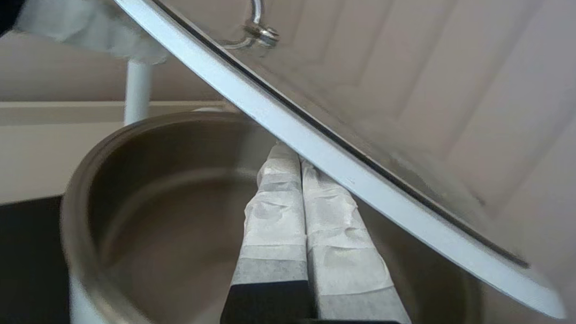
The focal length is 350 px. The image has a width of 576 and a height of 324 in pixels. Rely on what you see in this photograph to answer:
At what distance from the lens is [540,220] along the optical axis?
13.28 inches

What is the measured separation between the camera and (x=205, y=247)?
0.349 meters

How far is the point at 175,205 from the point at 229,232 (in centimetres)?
6.5

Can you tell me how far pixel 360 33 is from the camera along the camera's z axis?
487mm

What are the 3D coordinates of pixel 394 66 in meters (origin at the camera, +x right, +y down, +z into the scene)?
(0.136, -0.123, 0.449)

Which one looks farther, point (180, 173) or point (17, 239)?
point (180, 173)

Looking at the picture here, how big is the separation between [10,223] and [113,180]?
11.6cm

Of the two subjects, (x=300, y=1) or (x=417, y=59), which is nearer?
(x=417, y=59)

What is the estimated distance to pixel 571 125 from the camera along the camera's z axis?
0.319m

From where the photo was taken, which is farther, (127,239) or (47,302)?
(127,239)

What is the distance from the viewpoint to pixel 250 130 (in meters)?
0.411

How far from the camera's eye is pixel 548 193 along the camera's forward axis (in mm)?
333

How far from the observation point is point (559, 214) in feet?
1.072

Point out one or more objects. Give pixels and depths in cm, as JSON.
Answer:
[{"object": "pot", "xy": [88, 195], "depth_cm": 23.1}]

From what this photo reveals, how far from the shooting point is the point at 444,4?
39.9 centimetres

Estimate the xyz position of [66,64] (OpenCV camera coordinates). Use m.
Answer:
(-0.334, -0.147, 0.501)

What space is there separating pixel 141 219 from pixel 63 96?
12.36 inches

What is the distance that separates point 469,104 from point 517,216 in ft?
0.411
